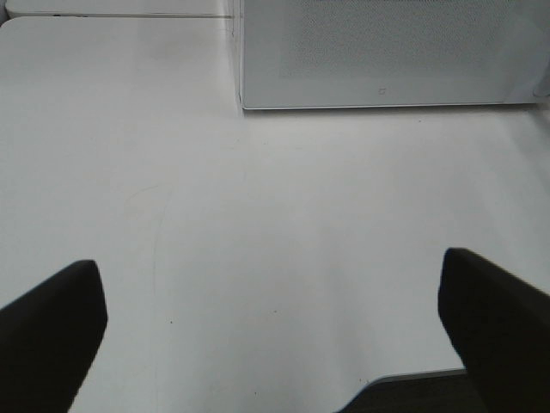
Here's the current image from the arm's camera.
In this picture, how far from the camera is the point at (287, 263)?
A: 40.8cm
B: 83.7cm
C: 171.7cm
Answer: A
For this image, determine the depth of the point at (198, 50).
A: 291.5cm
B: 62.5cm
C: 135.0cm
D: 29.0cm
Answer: B
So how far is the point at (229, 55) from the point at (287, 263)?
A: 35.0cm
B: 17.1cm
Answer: A
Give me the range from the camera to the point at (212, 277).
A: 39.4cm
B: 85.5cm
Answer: A
